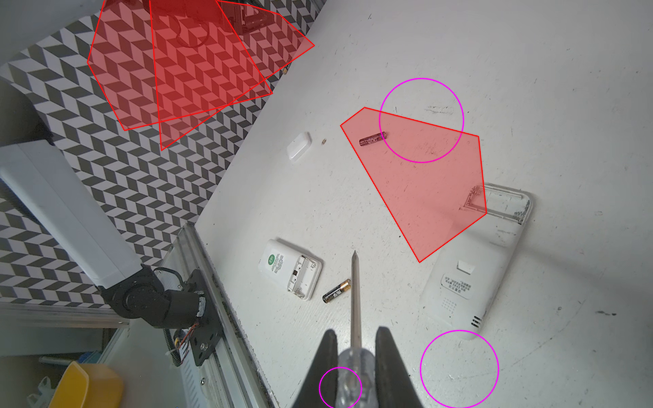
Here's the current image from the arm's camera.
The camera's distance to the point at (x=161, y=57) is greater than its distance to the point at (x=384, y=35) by 0.094 metres.
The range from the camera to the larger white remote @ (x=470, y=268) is 0.201 metres.
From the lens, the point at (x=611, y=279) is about 0.162 metres away.
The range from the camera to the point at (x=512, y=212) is 0.208 metres.
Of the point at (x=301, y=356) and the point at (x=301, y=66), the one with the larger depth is the point at (x=301, y=66).
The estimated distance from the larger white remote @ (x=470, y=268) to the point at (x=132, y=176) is 0.746 metres.
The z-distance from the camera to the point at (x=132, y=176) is 0.558 metres.
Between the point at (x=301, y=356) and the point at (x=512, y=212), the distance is 0.280 metres.
